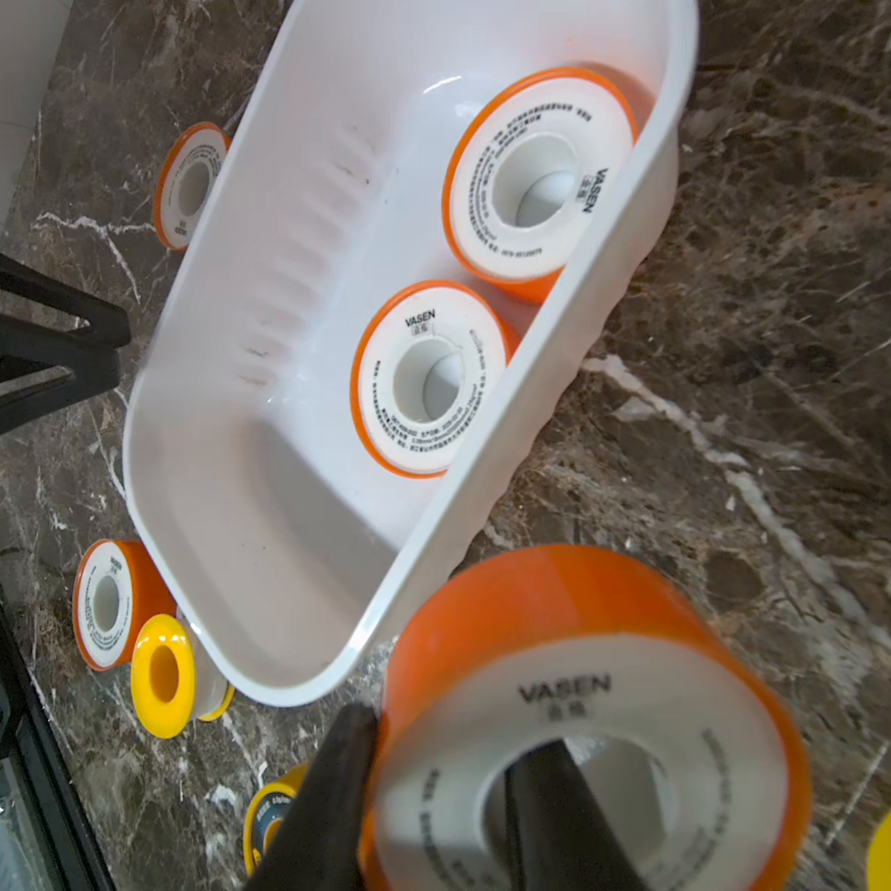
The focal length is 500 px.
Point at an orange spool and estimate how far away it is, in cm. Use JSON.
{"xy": [560, 626], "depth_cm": 7.4}
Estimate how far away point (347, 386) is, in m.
0.245
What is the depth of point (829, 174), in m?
0.154
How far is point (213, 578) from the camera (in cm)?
21.0
